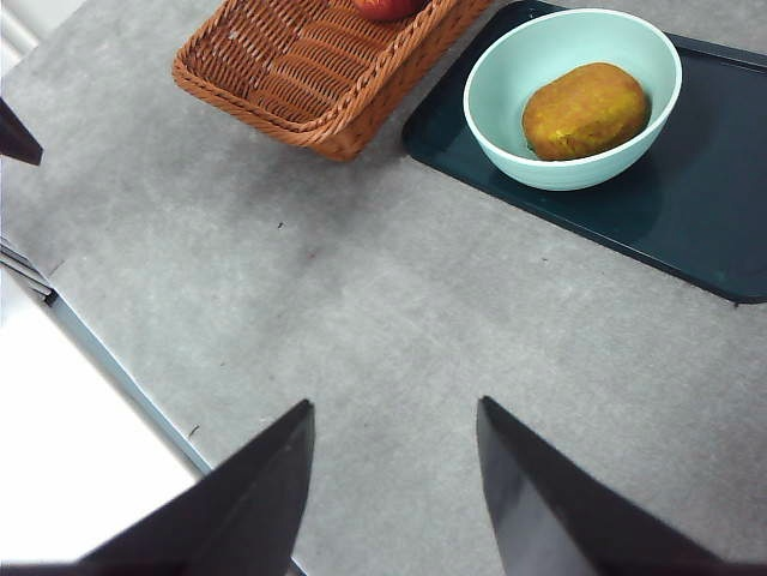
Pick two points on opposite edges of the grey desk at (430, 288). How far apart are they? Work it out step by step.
Physical size ≈ 46.7 cm
Endpoints: (58, 288), (696, 288)
Size in the image = 696 − 58 = 638 px
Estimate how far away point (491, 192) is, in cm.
36.5
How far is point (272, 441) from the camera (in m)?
0.10
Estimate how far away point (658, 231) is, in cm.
31.6
